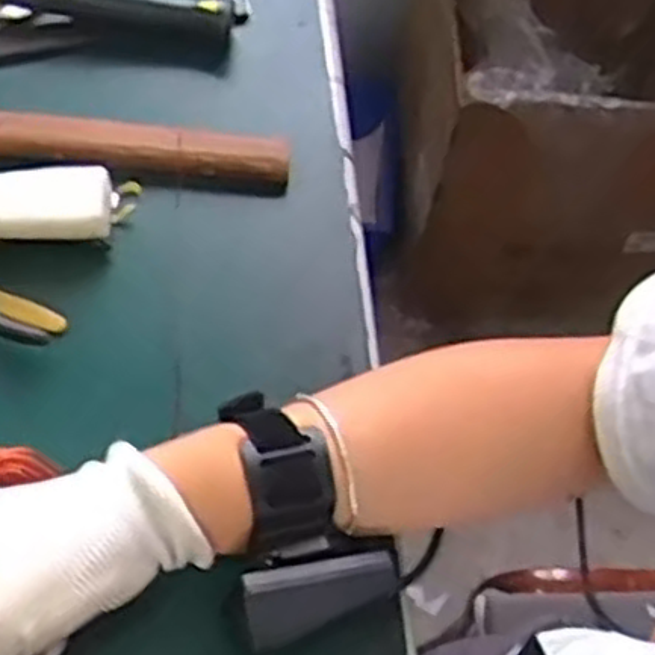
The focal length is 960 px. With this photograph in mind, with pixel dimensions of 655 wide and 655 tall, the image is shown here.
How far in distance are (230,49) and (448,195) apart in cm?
63.3

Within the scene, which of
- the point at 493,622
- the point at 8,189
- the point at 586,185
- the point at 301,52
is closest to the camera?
the point at 8,189

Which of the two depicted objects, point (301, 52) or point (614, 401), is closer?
point (614, 401)

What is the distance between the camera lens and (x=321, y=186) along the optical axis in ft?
1.80

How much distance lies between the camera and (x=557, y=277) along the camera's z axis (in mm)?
1346

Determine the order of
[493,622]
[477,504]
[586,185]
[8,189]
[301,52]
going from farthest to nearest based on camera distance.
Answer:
[586,185], [493,622], [301,52], [8,189], [477,504]

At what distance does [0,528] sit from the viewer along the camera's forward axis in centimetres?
35.9

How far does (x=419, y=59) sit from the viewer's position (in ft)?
4.38

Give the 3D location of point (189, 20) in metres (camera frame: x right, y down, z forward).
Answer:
(-0.083, -0.186, 0.577)

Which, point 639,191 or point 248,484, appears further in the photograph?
point 639,191

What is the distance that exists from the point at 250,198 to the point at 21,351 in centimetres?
15.1

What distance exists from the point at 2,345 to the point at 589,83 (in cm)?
123.6

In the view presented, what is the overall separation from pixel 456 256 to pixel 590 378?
0.88 metres

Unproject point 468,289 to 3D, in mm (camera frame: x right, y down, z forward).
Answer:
(200, -54, 1373)

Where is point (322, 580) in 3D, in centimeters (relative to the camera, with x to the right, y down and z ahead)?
(-0.2, 10.3, 39.7)

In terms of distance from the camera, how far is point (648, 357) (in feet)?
1.32

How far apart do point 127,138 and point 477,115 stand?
1.961 ft

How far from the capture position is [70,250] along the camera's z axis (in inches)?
19.72

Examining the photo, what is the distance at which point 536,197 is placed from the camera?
1.18 m

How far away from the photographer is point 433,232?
126.5 cm

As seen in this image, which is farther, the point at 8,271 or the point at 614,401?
the point at 8,271

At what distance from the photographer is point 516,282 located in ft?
4.43

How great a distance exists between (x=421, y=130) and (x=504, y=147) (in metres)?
0.31
